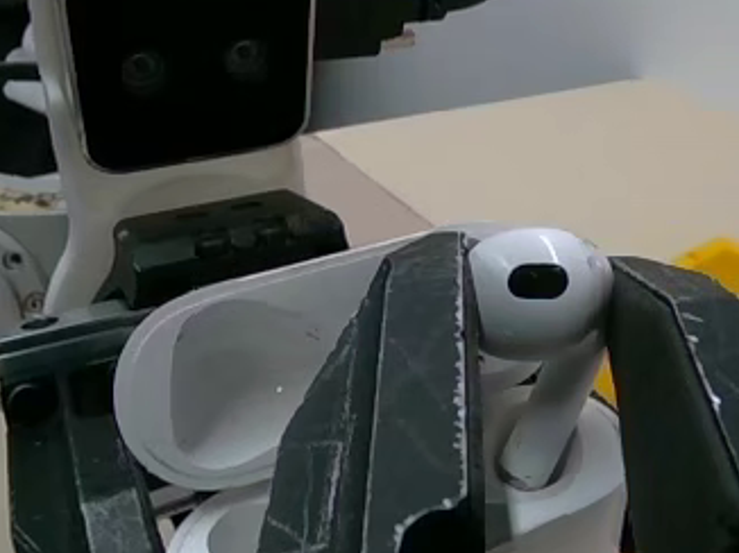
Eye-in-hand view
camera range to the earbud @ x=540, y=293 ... 9.3 centimetres.
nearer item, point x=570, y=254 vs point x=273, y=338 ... Point x=570, y=254.
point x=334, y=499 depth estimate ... 6.2 centimetres.
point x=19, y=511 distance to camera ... 12.5 centimetres.
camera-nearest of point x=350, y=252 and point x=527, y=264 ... Point x=527, y=264.
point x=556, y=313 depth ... 9.2 centimetres.
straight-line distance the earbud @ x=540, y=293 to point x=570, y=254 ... 0.6 centimetres.
